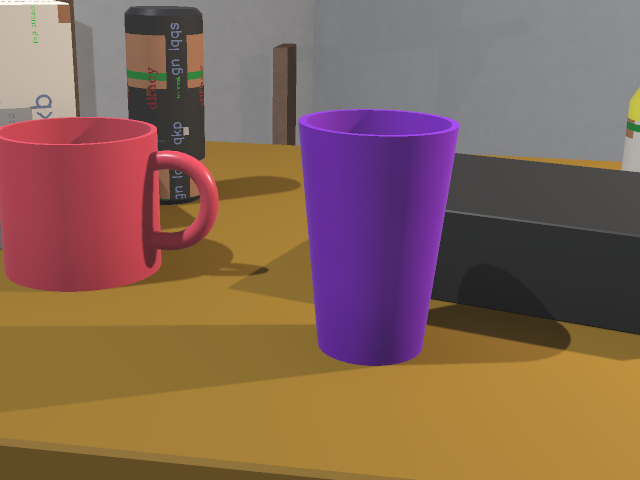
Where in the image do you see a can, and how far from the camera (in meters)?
[168, 86], 0.611 meters

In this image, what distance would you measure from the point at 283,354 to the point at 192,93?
278mm

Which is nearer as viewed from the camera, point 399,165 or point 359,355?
point 399,165

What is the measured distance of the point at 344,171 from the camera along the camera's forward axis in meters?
0.360

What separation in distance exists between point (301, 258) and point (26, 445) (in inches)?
9.25

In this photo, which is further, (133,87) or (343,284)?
(133,87)

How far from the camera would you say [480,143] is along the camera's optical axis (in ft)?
11.790

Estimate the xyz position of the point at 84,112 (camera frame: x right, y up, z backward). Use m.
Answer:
(-0.907, 0.491, -3.489)

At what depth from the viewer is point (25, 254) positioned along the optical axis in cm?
46.9

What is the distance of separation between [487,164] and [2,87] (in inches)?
11.38

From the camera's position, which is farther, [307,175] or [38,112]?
[38,112]

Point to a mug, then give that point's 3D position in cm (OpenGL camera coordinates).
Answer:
(90, 202), at (-11.6, 1.9, -45.8)

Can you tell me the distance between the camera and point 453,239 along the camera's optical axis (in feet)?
1.493

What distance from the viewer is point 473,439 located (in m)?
0.331

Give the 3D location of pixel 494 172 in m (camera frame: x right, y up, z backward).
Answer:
(0.104, 0.040, -0.538)

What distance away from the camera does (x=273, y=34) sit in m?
4.025

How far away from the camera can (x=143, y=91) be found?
2.015 ft

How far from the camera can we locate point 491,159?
1.881 ft

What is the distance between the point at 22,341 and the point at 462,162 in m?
0.287
